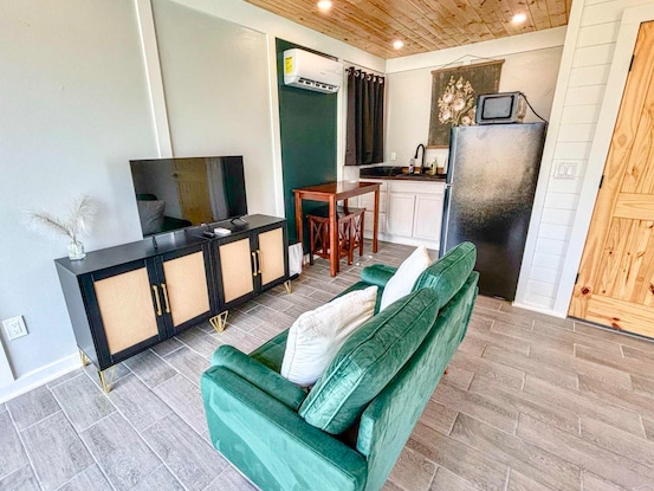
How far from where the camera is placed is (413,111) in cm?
448

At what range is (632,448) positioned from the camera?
59.7 inches

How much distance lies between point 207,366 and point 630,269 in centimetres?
297

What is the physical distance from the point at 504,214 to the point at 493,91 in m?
2.11

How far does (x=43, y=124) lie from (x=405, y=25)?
314 cm

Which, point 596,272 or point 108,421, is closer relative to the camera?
point 108,421

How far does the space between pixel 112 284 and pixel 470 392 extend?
2119 millimetres

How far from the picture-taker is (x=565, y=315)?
261cm

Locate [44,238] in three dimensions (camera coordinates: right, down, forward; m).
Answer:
(-1.65, -0.04, 1.80)

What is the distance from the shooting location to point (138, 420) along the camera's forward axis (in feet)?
5.38

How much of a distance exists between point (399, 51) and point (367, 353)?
14.1 feet

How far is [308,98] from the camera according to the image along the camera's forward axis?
342 centimetres

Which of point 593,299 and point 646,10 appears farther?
point 593,299

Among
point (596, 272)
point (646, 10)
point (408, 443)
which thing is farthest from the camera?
point (596, 272)

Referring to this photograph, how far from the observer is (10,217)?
1.67 meters

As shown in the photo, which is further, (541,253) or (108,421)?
(541,253)

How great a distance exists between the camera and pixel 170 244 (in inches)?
84.8

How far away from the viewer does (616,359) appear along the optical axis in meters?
2.13

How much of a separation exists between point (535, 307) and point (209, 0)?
3.55m

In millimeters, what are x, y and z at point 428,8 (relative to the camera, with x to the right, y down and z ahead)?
(877, -2053, 2770)

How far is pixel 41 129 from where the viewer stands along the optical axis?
1.72 metres

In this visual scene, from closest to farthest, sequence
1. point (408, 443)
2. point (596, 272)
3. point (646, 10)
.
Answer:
point (408, 443) < point (646, 10) < point (596, 272)

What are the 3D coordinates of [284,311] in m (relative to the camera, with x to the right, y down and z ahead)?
(-0.37, 0.56, 2.71)
